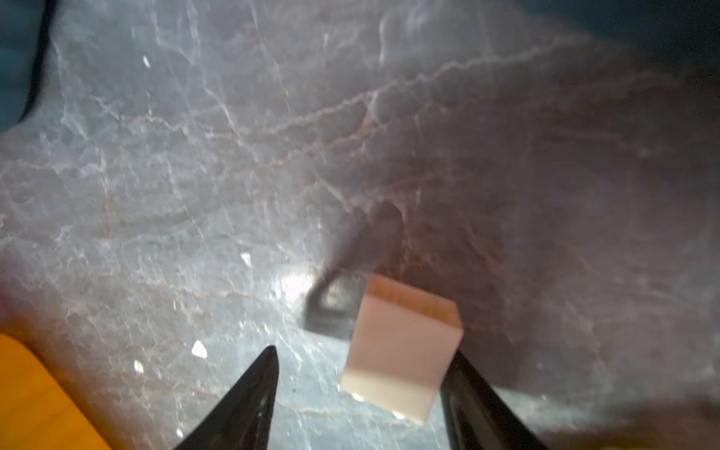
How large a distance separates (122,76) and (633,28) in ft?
0.543

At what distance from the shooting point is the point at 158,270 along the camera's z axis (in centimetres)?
12.0

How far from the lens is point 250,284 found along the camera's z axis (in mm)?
109

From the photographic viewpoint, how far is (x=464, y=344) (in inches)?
3.59

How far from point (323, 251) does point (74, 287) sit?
14.8 cm

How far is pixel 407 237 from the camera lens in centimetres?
8.8

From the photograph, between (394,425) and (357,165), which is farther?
(394,425)

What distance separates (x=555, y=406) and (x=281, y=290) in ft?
0.352

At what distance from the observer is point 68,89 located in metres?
0.108

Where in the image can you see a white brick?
(402, 351)

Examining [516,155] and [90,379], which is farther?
[90,379]

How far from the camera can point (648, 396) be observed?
8.0 centimetres

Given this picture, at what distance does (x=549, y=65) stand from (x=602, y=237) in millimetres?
49

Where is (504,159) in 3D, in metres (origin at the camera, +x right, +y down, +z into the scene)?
(0.045, -0.016, 0.076)

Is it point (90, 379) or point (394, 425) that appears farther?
point (90, 379)

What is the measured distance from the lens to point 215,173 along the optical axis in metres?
0.100

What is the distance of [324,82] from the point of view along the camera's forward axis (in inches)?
3.26

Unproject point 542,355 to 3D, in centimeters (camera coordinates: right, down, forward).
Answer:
(6.3, 4.3, 8.5)
